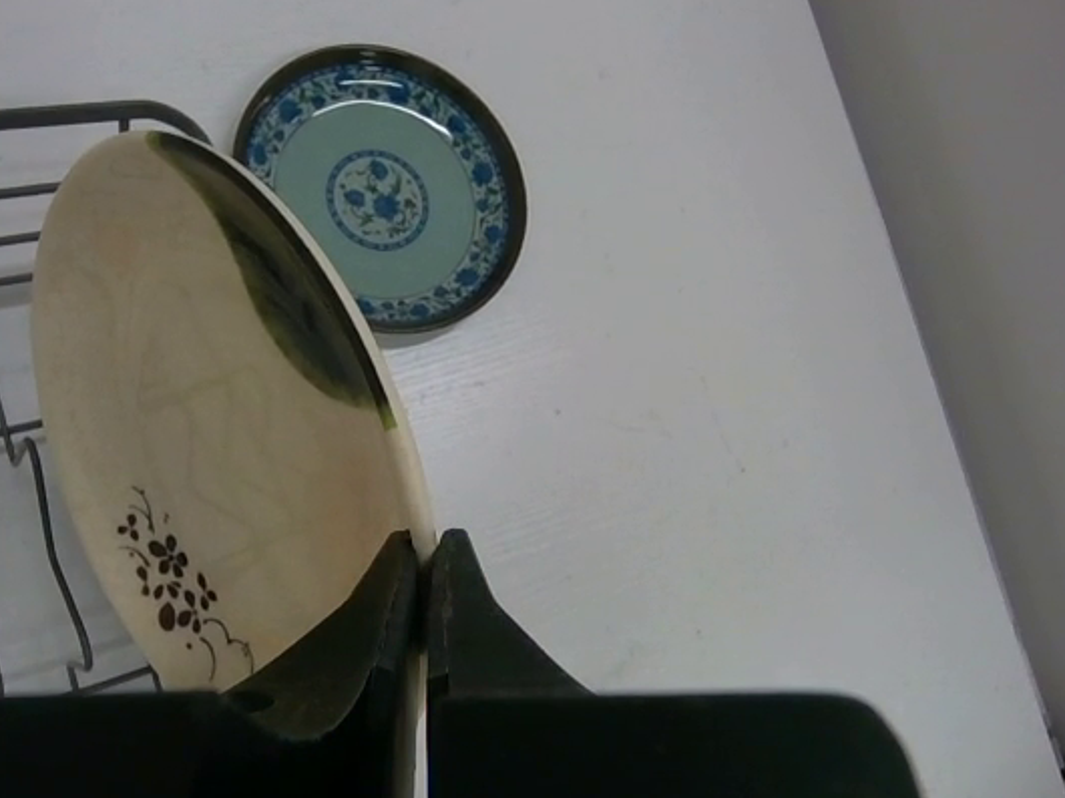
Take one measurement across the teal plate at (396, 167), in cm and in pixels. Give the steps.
Actual span ≈ 15.0 cm
Edges: (302, 59), (491, 294)
Span in pixels = √((491 - 302)² + (294 - 59)²) = 302 px
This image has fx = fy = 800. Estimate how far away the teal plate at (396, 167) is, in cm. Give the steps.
Distance from the camera = focal length × actual span / span in pixels = 800 × 15.0 / 302 = 39.7 cm
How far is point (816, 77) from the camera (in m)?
0.54
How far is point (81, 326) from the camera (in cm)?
20.2
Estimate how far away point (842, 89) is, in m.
0.55
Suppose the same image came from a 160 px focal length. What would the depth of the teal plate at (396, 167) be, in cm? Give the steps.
Distance from the camera = focal length × actual span / span in pixels = 160 × 15.0 / 302 = 7.9 cm
